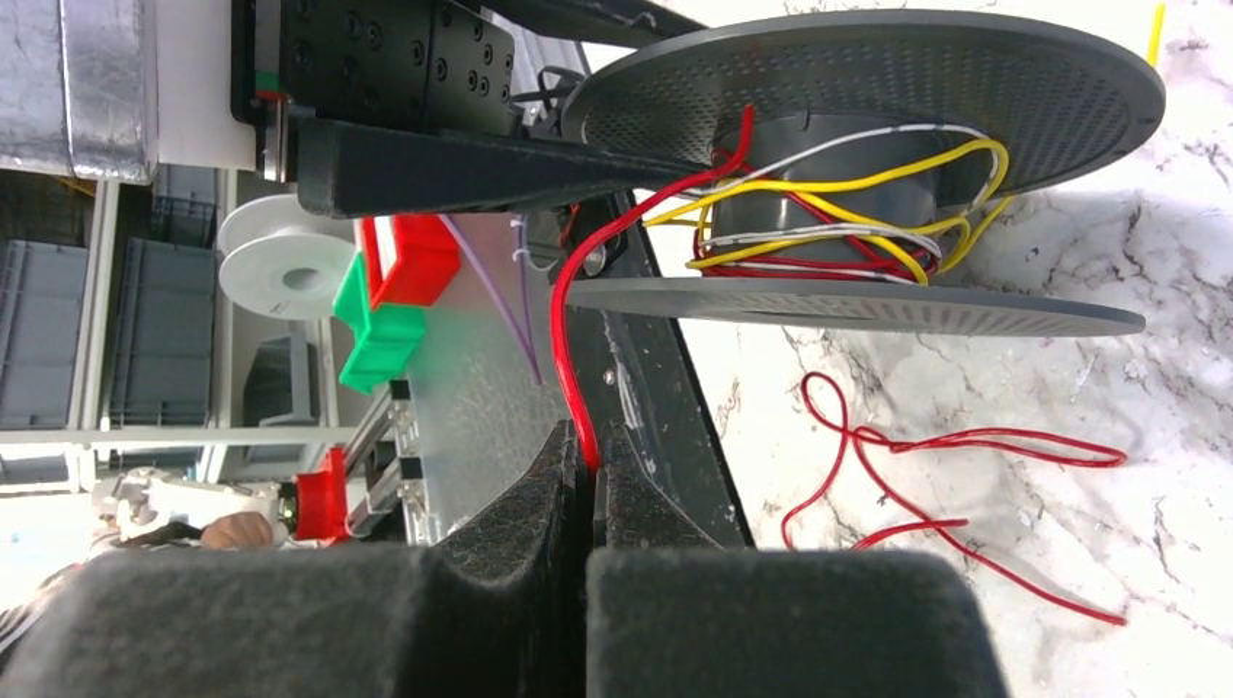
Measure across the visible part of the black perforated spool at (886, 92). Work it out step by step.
Actual span ≈ 15.3 cm
Edge pixels: (609, 66), (1159, 119)
Apparent span = √((1159 - 609)² + (119 - 66)²) = 553 px
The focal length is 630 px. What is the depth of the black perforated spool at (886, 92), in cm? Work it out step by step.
Distance = focal length × actual span / apparent span = 630 × 15.3 / 553 = 17.4 cm
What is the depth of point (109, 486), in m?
1.031
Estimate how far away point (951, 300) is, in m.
0.155
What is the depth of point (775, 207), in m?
0.198
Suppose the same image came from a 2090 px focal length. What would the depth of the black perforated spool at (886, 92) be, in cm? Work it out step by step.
Distance = focal length × actual span / apparent span = 2090 × 15.3 / 553 = 57.8 cm
